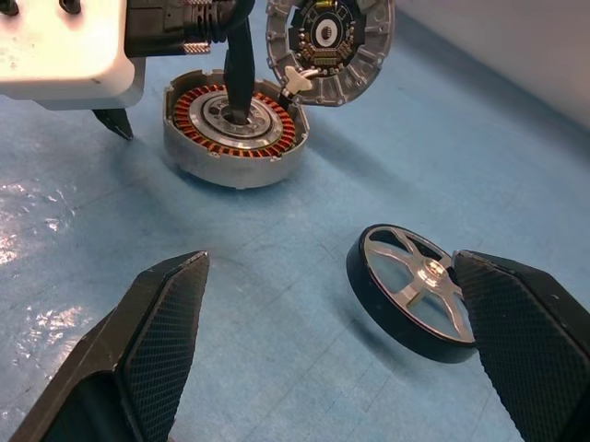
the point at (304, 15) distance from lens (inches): 9.6
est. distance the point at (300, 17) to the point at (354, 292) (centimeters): 18.7
